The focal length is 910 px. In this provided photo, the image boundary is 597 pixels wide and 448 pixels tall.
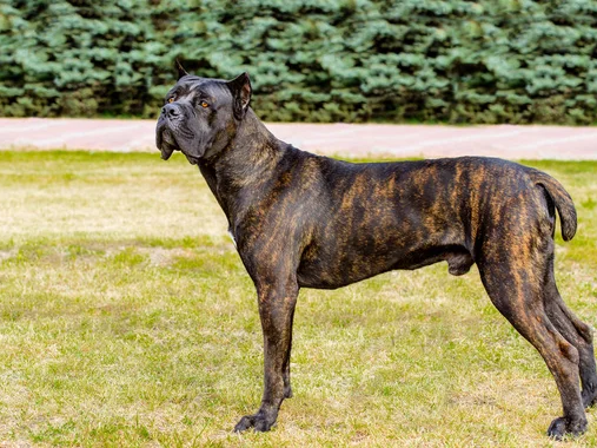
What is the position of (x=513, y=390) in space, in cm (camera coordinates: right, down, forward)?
(134, 104, 564)

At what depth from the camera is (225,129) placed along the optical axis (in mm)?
4937

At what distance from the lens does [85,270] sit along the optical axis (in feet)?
28.2

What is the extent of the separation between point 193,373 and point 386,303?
7.22ft

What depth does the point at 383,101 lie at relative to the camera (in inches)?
701

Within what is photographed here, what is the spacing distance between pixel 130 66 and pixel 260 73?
258 centimetres

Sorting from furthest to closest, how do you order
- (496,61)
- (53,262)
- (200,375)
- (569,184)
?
(496,61) → (569,184) → (53,262) → (200,375)

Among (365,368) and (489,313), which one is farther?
(489,313)

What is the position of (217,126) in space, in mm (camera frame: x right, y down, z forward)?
(-439, -524, 4890)

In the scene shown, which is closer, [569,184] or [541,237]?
[541,237]

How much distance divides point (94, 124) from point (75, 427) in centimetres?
1365

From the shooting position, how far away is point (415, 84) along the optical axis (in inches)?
683

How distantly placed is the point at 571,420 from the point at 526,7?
45.0 ft

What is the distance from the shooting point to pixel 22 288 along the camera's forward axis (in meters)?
7.95

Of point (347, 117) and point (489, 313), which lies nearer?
point (489, 313)

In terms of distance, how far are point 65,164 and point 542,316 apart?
11656 millimetres

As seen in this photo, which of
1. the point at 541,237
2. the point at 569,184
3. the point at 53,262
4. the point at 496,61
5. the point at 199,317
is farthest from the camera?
the point at 496,61

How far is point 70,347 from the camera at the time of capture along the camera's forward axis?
646cm

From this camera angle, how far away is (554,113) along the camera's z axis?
57.3ft

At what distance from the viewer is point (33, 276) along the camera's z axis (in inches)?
330

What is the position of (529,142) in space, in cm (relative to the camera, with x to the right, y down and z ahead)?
(411, -146, 1615)

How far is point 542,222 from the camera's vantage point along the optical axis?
465cm

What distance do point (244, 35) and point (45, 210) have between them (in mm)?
7228
